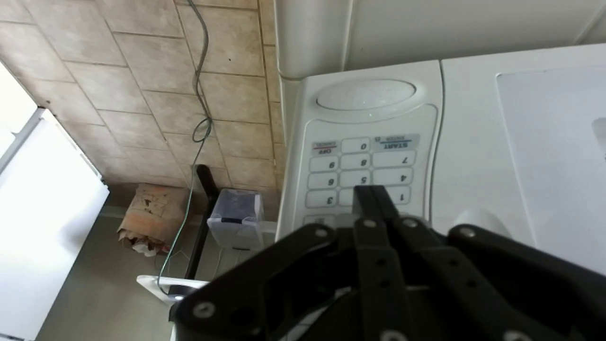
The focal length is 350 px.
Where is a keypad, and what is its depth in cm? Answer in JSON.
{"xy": [362, 162], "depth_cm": 20.3}
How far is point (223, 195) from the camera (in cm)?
237.7
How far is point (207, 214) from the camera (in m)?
2.468
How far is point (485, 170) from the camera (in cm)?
18.2
